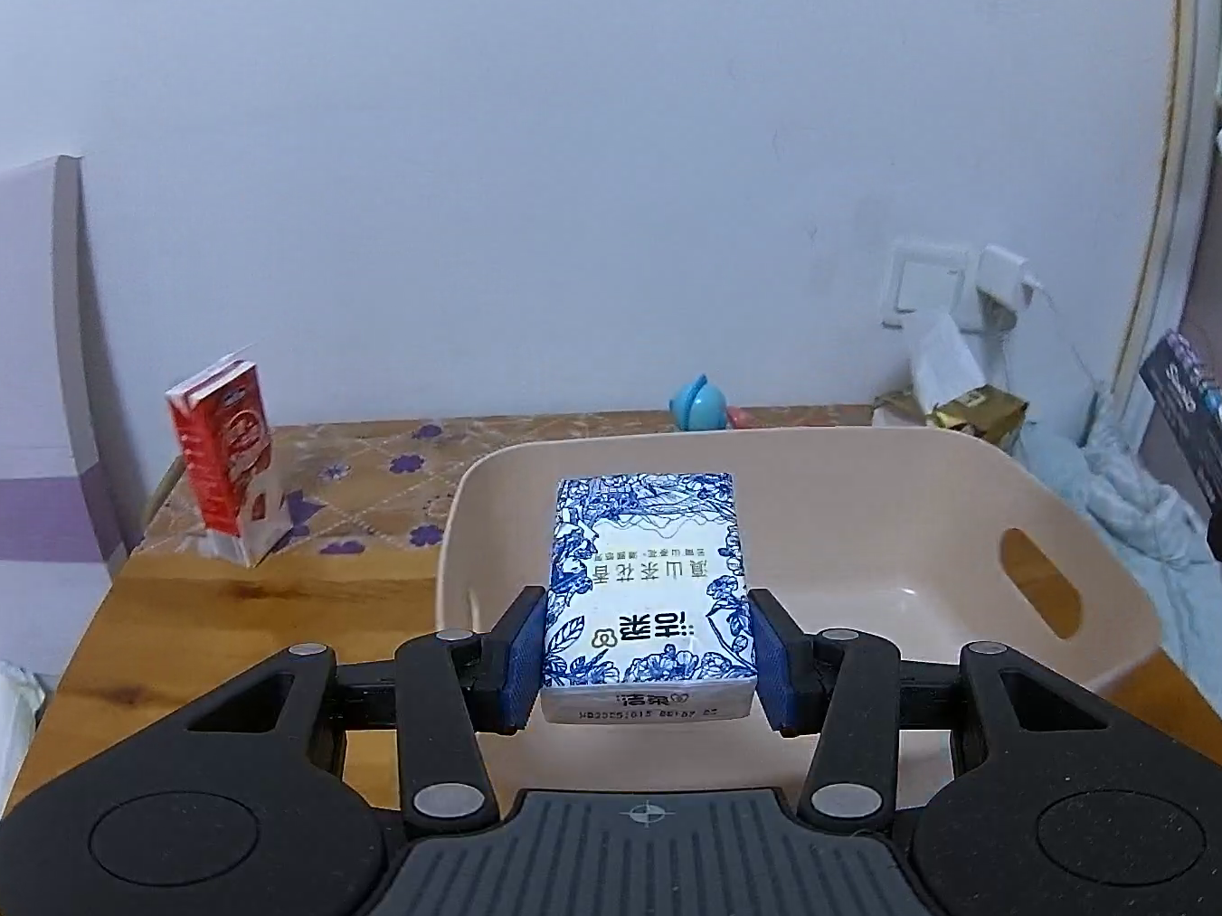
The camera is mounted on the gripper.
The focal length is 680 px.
the depth move for the tissue pack to reach the basin @ (966, 484), relative to the camera, is farther
For the tissue pack to get to the basin @ (966, 484), it must be dragged across the image to the right.
